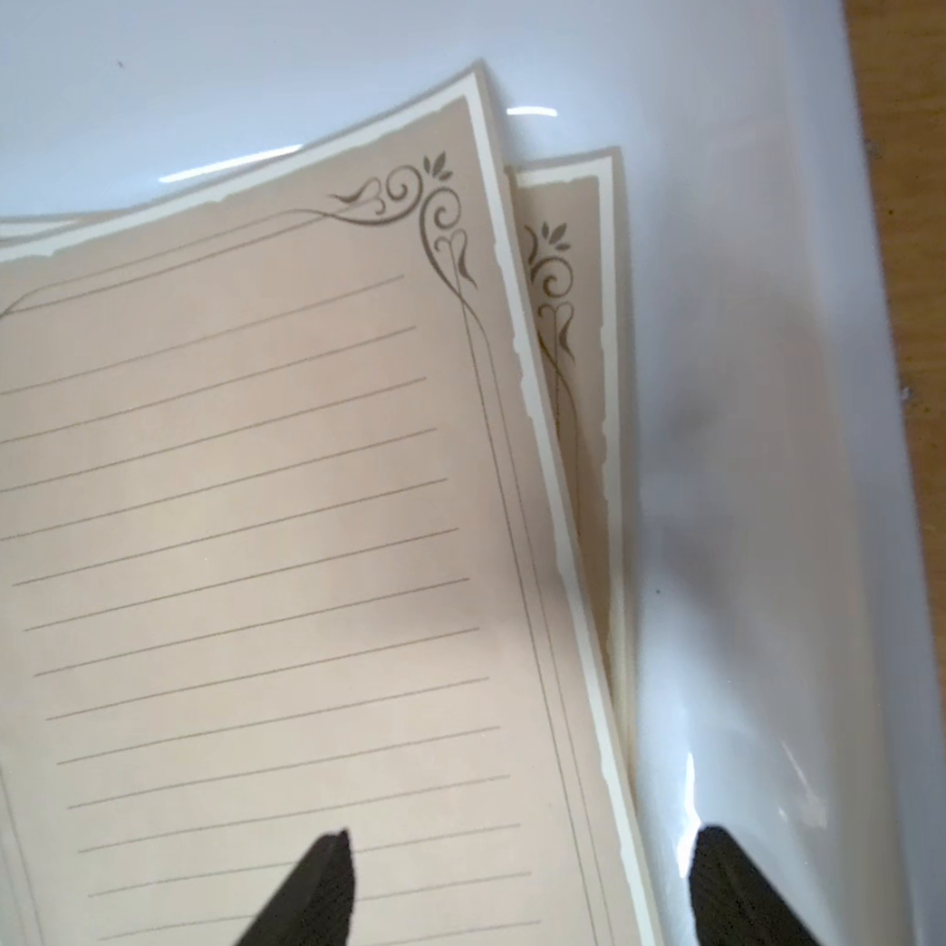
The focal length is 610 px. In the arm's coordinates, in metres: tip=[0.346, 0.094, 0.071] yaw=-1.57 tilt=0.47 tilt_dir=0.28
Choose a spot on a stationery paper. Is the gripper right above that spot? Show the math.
Stationery paper: at (238, 592)
Where the gripper would land: (540, 734)
Gap right in the picture ≈ -0.079 m
Gap up in the picture ≈ 0.031 m
Picture right, in the arm's axes = (cos(yaw), sin(yaw)) = (cos(-1.57), sin(-1.57)) = (0.001, -1.000)
Picture up, in the arm's axes = (-sin(yaw), cos(yaw)) = (1.000, 0.001)
Move = gap right × picture right + gap up × picture up = -0.079 × (0.001, -1.000) + 0.031 × (1.000, 0.001) = (0.031, 0.079) m
Goal = tip + move = (0.346, 0.094) + (0.031, 0.079) = (0.377, 0.173) m
Distance to move = √(0.031² + 0.079²) = 0.085 m
Lined up (within 0.02 m)? 0.085 ≥ 0.02, so no
